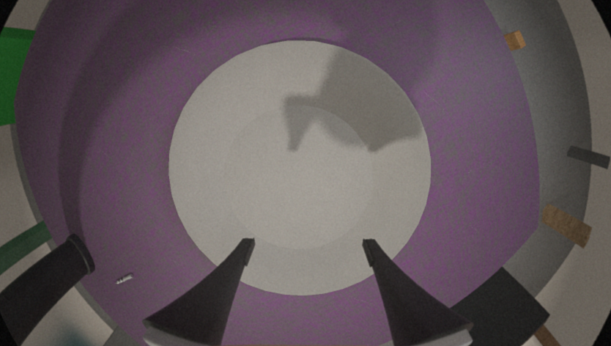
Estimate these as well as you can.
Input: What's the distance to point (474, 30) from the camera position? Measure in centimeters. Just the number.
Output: 13.8
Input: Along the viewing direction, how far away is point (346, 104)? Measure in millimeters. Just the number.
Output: 158
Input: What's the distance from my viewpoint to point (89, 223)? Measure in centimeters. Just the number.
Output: 20.5
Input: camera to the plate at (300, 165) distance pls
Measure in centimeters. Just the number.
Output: 17.4
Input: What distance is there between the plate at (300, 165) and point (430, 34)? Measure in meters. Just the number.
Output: 0.181
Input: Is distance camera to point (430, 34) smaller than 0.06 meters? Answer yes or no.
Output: No
